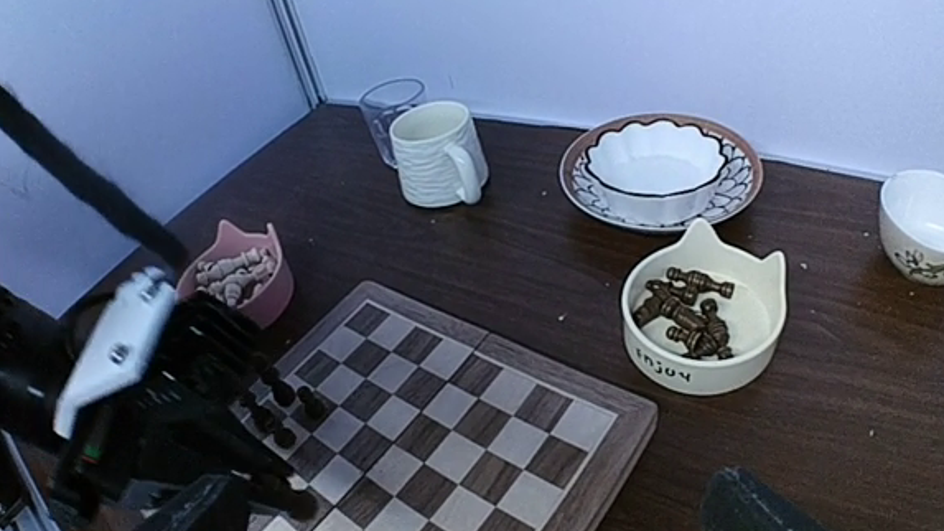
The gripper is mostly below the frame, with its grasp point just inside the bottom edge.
[request] How far past the fingertips, in the pointing direction, is the cream cat bowl seen at <757, 310> in millimeters? No need to be exact.
[reply] 271 mm
[request] Should you shift left or right to be lined up with the cream cat bowl seen at <757, 310>?
[reply] right
[request] how far left-right is the board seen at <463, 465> relative to the hand
Measure in millimeters. No need to be exact.
[reply] left 4 mm
